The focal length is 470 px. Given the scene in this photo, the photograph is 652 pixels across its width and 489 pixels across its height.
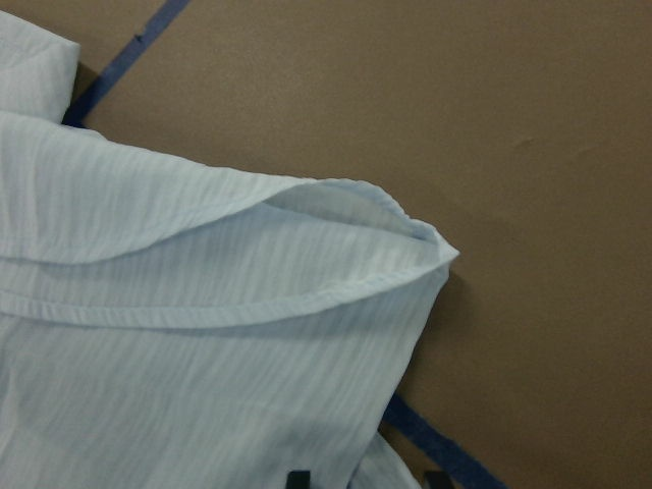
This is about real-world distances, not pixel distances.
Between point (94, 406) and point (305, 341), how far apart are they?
80mm

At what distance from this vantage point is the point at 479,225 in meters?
0.17

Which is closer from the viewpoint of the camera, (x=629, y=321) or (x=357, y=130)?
(x=629, y=321)

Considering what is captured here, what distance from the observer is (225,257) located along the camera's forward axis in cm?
17.1

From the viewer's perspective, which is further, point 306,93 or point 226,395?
point 306,93

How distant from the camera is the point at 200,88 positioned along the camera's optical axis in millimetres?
203

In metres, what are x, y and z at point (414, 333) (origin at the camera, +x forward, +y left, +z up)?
(0.162, -0.030, -0.031)

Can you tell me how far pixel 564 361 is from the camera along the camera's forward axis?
156 millimetres

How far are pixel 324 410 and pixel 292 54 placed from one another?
0.470ft

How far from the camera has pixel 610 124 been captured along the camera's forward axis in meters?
0.17

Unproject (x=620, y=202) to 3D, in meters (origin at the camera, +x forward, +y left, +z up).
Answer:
(0.166, -0.104, 0.014)

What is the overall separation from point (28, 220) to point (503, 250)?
0.584 feet

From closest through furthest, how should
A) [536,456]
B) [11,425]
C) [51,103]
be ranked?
[536,456], [11,425], [51,103]

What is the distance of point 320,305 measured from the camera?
0.533ft

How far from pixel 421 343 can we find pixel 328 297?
0.04m

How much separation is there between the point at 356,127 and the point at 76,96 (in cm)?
12.9

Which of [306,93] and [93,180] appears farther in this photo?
[306,93]

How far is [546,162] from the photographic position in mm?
173

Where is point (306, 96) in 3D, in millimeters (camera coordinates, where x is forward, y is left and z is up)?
(195, 9, 61)

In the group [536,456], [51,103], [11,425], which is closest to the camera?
[536,456]

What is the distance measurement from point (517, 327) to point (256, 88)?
139mm

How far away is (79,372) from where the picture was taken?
173 mm

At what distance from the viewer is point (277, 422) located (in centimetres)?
15.9
